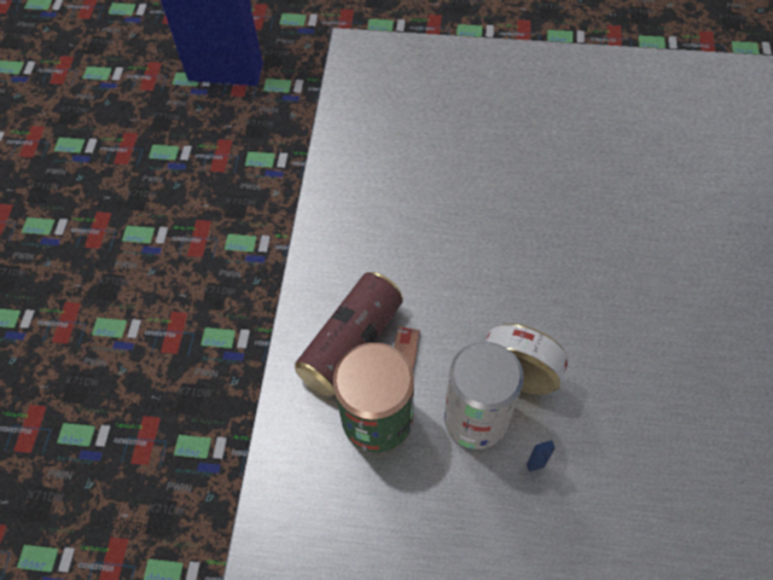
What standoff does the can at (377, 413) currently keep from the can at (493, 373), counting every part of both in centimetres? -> 3.1
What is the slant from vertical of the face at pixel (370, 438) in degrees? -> 0
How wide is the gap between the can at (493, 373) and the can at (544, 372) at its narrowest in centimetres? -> 1.2
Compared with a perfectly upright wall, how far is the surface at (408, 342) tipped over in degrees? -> 90
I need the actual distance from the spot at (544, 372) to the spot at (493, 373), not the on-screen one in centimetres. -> 8.0
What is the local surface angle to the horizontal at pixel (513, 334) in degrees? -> 23
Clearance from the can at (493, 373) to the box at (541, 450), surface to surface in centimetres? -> 3.4
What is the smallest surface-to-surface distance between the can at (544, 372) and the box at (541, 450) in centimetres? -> 6.0
